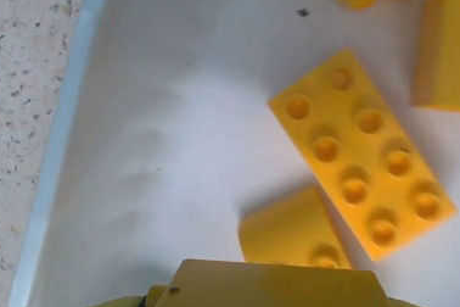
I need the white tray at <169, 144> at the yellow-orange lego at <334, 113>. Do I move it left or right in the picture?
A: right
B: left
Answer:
A
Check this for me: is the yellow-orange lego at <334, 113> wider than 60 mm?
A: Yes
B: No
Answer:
B
